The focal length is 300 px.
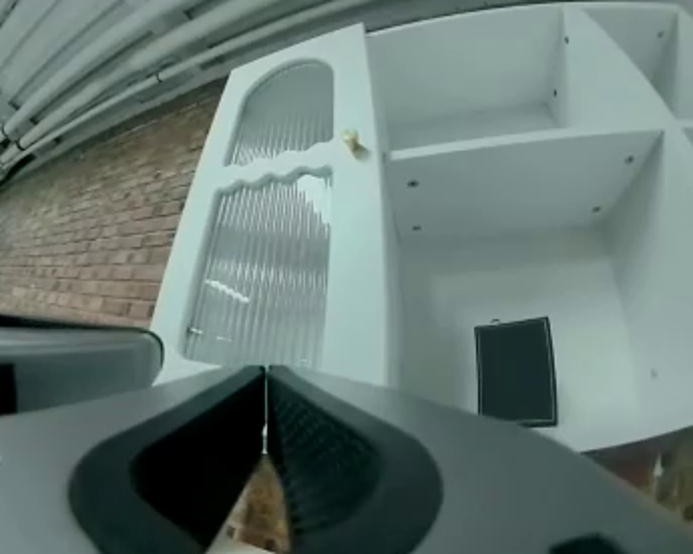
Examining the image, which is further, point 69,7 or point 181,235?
point 69,7

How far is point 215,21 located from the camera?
0.814 metres

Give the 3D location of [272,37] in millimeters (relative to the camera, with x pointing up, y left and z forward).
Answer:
(971, 262, 972)

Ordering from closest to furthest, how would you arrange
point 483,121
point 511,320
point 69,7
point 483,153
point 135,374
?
1. point 135,374
2. point 483,153
3. point 511,320
4. point 483,121
5. point 69,7

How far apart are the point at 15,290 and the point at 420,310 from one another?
1.814 meters

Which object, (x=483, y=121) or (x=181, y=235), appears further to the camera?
(x=483, y=121)

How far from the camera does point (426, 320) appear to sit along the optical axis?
1.709ft

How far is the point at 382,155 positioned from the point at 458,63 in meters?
0.353

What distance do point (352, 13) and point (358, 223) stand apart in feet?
3.611

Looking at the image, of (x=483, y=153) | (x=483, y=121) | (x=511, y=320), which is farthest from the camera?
(x=483, y=121)

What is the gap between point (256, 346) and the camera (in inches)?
12.52

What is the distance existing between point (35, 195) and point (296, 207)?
222.7 centimetres

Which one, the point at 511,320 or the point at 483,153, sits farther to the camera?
the point at 511,320

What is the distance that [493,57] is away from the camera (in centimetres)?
48.9

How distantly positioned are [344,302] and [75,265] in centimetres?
120.8

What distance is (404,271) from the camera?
0.556 meters

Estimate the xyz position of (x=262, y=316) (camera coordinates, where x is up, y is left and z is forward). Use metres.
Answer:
(-0.045, 0.091, 0.327)

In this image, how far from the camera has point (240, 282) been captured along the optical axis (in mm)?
346

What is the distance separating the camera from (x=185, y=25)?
823 millimetres

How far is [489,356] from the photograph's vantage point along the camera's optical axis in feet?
1.149

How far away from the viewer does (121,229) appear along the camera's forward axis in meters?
0.893

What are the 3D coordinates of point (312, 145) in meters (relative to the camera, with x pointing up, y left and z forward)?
(0.179, 0.042, 0.388)

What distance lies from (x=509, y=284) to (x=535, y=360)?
20.3 centimetres
